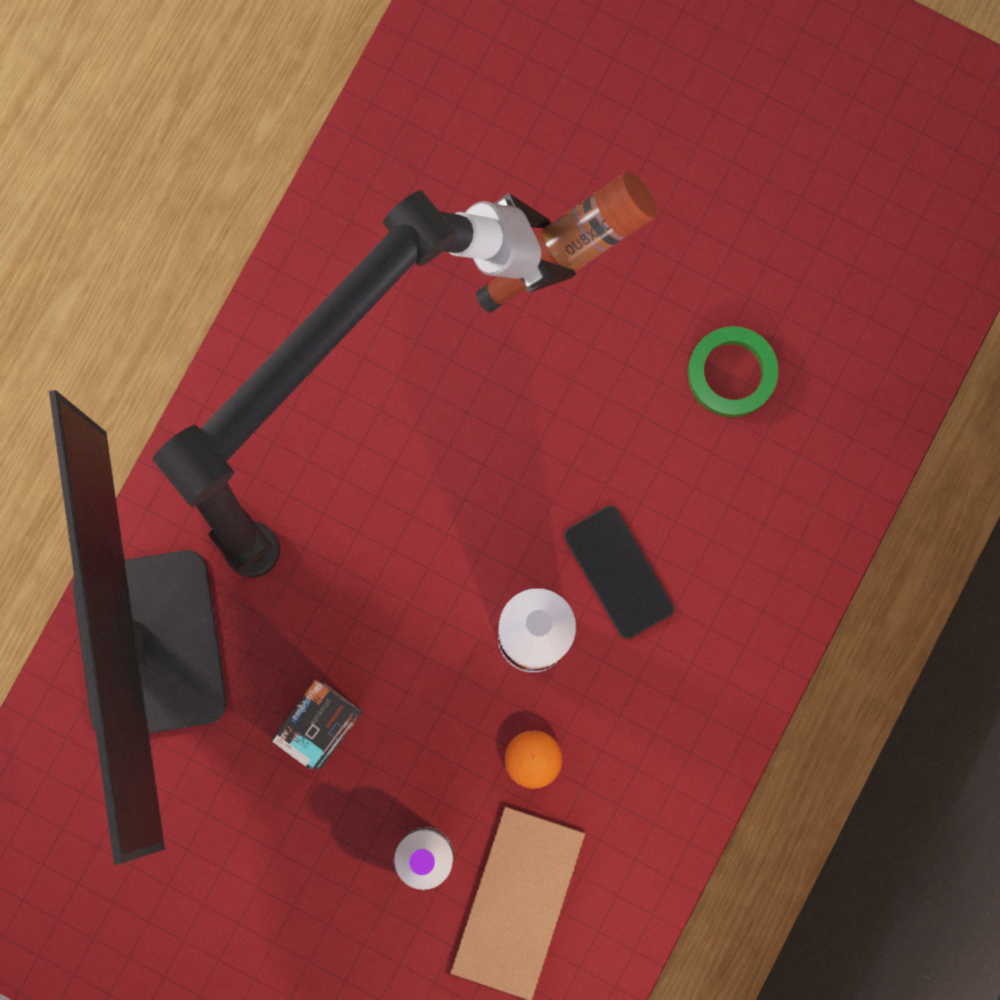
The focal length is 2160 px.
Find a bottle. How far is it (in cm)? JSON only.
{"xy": [583, 233], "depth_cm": 238.8}
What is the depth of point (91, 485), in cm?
242.6
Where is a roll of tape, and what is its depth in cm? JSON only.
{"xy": [744, 341], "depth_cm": 273.8}
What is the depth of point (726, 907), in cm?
351.9
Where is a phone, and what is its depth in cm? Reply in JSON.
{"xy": [618, 572], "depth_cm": 271.9}
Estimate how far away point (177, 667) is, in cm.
270.0
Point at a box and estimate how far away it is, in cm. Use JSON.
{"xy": [316, 725], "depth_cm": 253.8}
